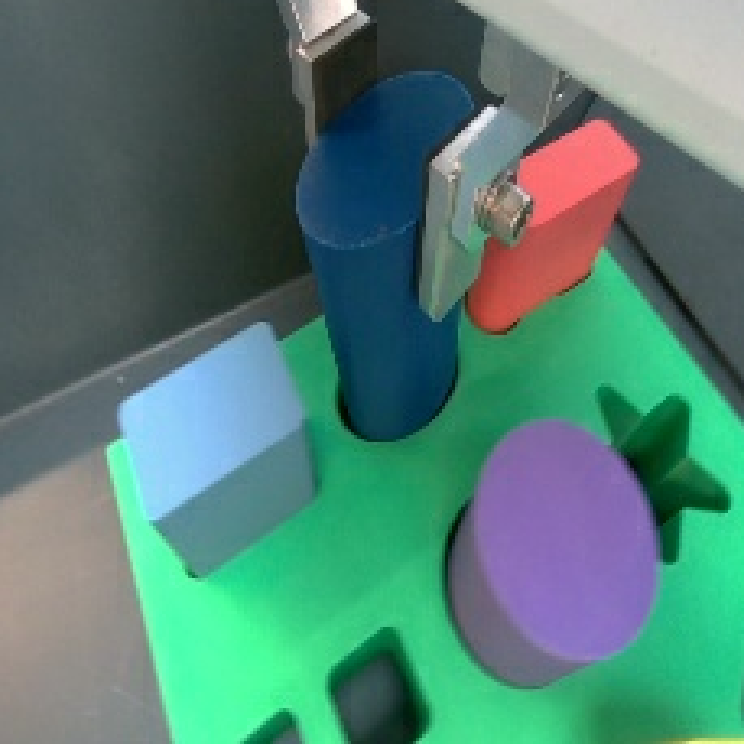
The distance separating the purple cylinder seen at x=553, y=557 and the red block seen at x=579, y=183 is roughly 11 centimeters.
